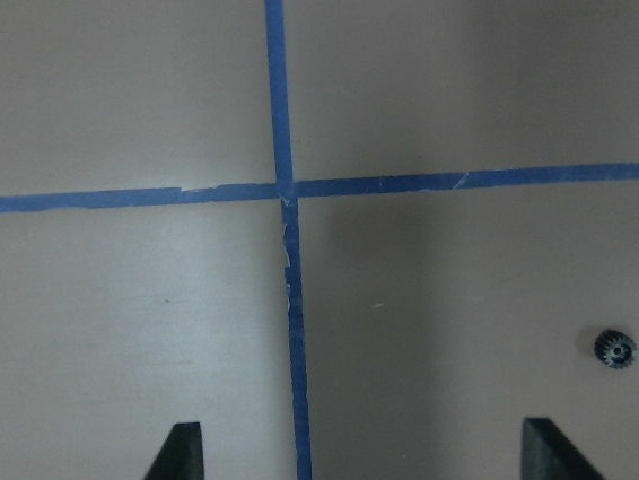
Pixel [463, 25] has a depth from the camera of 11.4 inches.
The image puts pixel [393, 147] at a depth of 11.9 inches.
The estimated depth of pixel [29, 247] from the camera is 12.3 inches.
